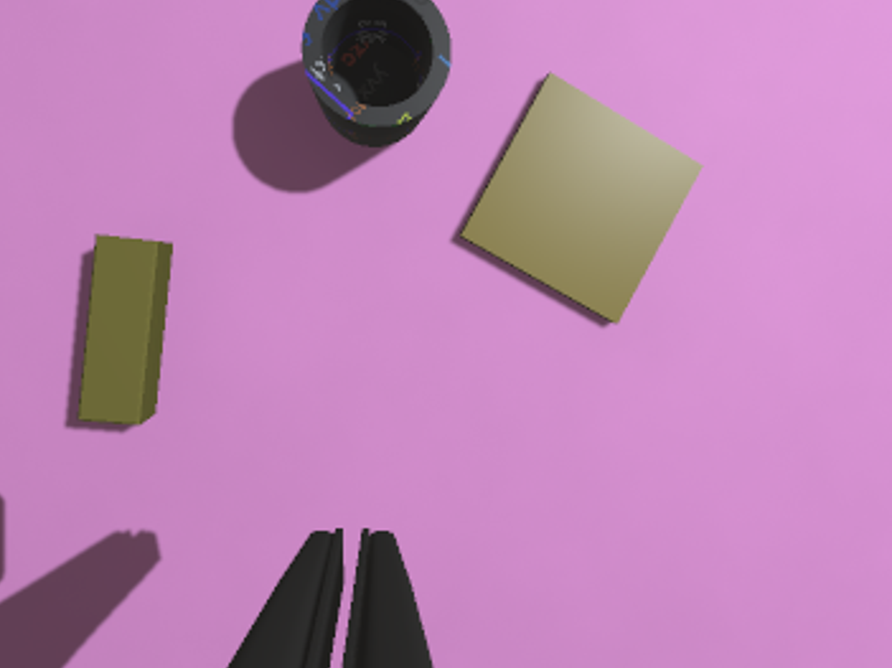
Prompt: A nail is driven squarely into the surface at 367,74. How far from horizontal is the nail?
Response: 90°

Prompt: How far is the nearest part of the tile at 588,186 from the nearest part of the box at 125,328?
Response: 8.8 cm

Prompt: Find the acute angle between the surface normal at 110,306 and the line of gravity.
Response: 0°

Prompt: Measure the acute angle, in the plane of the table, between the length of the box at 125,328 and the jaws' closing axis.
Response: 84°

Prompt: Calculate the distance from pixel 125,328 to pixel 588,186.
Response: 14.5 cm

